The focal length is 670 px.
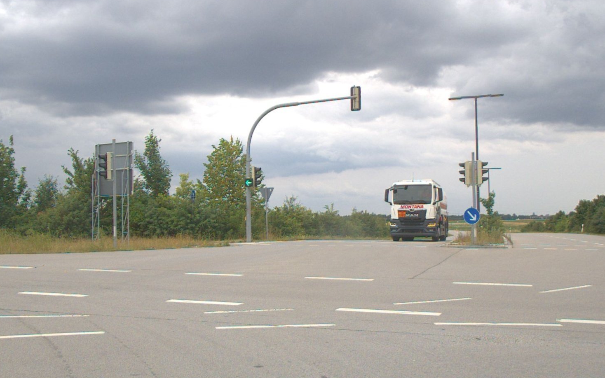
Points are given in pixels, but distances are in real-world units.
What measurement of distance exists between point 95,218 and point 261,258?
1941 centimetres

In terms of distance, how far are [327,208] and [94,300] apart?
1658 inches

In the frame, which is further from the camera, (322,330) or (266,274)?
(266,274)

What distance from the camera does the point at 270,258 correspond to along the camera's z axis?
1879 centimetres

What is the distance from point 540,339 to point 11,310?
7.37 meters

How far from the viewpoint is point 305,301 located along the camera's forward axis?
10.5 meters

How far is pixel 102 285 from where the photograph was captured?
499 inches

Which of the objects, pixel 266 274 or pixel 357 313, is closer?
pixel 357 313

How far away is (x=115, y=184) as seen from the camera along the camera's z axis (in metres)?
23.6

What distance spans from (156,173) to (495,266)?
901 inches

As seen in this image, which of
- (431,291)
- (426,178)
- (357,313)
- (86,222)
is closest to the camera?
(357,313)

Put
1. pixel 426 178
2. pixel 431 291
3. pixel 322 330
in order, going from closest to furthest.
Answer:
pixel 322 330, pixel 431 291, pixel 426 178

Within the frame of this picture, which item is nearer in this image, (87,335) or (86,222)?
(87,335)

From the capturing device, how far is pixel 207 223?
33.3 metres

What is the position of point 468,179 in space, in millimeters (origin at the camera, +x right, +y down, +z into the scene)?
(6806, -356, 27665)

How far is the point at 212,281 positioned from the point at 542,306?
6.43 metres

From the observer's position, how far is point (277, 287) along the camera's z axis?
12207mm

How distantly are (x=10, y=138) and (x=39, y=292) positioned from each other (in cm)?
2487

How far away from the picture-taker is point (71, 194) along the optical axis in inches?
1326

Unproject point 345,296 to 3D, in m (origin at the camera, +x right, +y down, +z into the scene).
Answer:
(0.70, 1.68, 10.91)

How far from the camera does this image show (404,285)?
12.3 metres

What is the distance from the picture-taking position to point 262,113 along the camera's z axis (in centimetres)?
3037

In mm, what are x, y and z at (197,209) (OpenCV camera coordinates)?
(-5299, 972, 33310)
